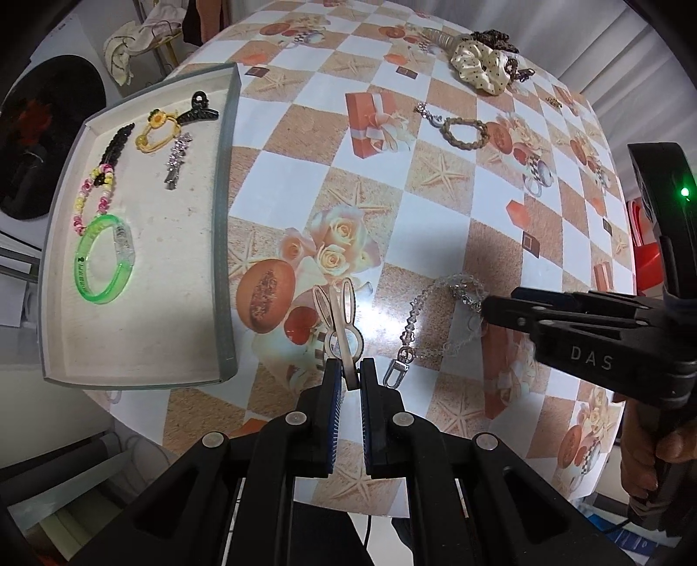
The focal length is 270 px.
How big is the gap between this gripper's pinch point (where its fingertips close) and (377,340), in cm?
6.1

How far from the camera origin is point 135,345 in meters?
0.160

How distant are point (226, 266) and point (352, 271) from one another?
93mm

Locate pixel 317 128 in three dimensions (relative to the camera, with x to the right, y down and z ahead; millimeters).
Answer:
(-31, -154, 209)

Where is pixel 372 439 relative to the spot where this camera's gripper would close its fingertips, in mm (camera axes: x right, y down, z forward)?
(7, 9, -55)

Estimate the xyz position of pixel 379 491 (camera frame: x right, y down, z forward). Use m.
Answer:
(0.022, 0.152, 0.169)

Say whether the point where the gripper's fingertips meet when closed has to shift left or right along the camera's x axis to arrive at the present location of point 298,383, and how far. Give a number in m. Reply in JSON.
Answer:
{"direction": "left", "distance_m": 0.037}

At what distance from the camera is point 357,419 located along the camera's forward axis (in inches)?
7.00

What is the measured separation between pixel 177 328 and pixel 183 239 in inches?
2.70

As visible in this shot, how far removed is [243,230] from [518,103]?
0.413 metres

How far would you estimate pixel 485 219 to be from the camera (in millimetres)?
216

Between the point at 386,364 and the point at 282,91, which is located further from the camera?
the point at 282,91

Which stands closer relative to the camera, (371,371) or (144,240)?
(371,371)

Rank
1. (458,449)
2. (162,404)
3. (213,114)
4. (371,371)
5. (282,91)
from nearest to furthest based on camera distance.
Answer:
1. (458,449)
2. (371,371)
3. (162,404)
4. (213,114)
5. (282,91)

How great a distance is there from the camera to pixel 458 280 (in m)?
0.203

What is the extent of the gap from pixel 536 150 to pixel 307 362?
363 millimetres

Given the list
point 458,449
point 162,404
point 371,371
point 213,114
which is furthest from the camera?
point 213,114

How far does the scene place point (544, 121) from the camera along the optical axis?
0.869 ft

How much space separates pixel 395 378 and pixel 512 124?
1.111 ft

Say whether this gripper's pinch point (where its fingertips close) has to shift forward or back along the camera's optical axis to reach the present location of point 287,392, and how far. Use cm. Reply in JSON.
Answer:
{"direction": "forward", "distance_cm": 4.5}

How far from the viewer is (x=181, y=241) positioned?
17.5cm

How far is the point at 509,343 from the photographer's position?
201 mm

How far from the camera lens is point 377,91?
0.740 ft

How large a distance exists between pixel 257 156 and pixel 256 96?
0.292ft

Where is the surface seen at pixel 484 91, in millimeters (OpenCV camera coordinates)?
(182, -283, 253)

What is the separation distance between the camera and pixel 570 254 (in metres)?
0.227

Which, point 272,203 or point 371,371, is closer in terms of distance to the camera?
point 371,371
